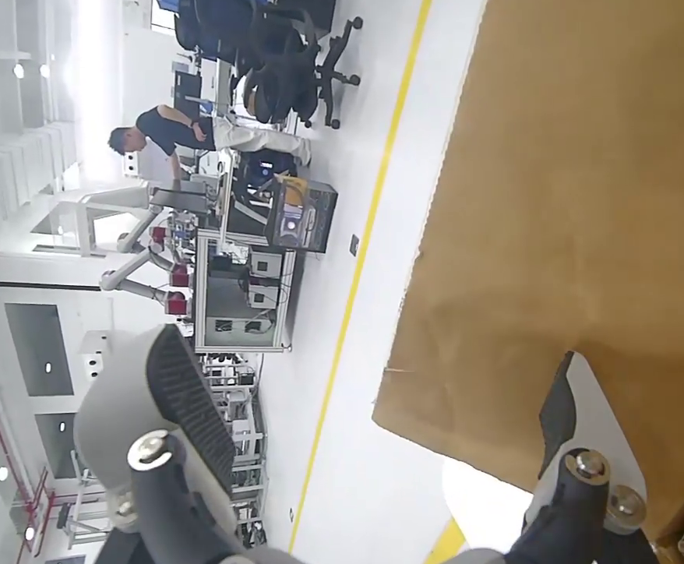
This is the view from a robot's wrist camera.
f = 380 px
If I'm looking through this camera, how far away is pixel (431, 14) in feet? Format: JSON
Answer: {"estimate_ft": 5.9}
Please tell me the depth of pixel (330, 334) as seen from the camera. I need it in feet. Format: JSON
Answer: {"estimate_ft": 8.9}
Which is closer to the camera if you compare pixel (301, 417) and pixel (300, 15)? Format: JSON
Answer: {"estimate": "pixel (300, 15)"}
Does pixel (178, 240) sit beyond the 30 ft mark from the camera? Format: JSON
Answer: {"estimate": false}
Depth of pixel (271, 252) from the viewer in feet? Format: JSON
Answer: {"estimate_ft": 11.2}
